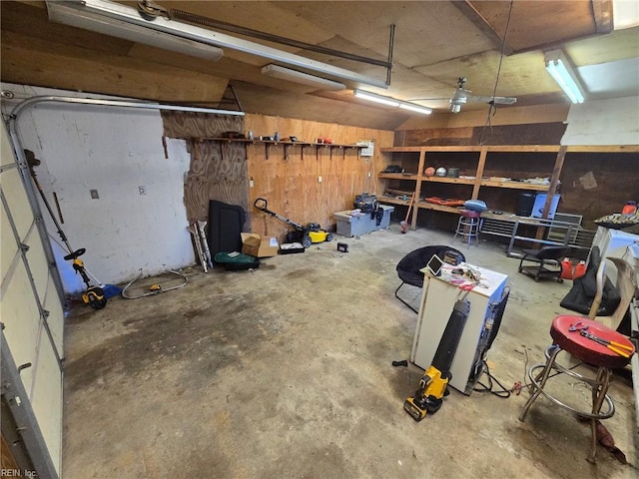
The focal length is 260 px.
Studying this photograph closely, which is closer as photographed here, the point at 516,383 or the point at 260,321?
the point at 516,383

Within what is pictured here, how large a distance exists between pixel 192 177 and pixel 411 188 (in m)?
5.58

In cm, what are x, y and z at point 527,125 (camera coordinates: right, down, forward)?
(403, -221, 508)

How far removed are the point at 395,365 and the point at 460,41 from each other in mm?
2937

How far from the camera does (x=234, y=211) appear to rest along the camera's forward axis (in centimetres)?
430

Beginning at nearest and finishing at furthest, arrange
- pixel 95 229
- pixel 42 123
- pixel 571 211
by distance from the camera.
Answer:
pixel 42 123, pixel 95 229, pixel 571 211

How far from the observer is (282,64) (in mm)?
2900

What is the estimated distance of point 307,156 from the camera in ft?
17.6

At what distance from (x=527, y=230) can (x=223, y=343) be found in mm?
6040

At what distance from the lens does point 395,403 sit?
6.23 feet

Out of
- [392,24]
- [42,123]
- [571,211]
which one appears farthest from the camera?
[571,211]

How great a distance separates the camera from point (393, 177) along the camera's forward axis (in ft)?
22.3

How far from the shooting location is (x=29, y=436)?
1.19 meters

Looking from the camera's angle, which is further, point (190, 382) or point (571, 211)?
point (571, 211)

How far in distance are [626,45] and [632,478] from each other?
134 inches

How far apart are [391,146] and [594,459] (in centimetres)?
680

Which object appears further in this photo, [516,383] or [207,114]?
[207,114]

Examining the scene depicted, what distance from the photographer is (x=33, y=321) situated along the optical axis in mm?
1674

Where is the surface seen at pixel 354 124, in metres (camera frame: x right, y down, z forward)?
(0.81, -2.64, 6.02)

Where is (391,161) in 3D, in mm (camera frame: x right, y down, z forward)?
(2015, -2182, 7309)

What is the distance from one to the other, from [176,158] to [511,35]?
397 cm

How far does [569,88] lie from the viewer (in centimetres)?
319

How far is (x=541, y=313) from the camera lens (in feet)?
9.98
